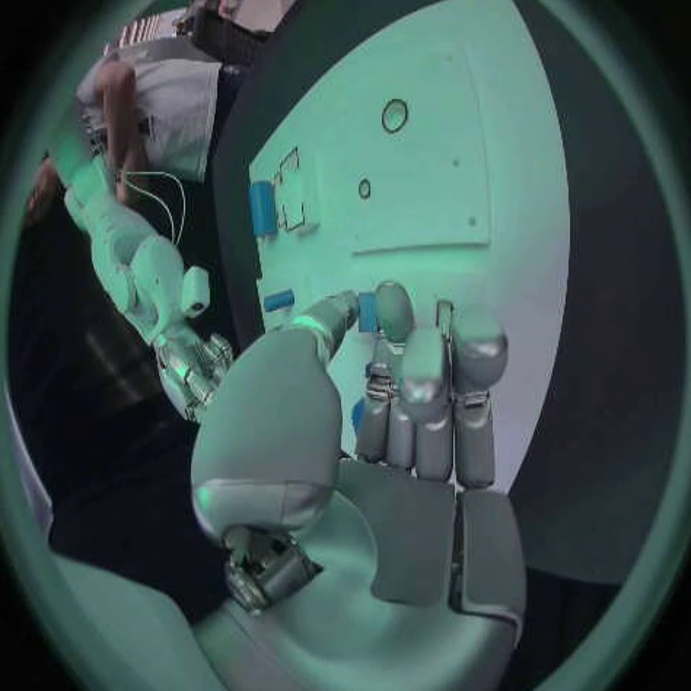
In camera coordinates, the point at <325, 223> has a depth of seven inches.
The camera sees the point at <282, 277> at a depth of ten inches.
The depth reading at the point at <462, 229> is four inches.
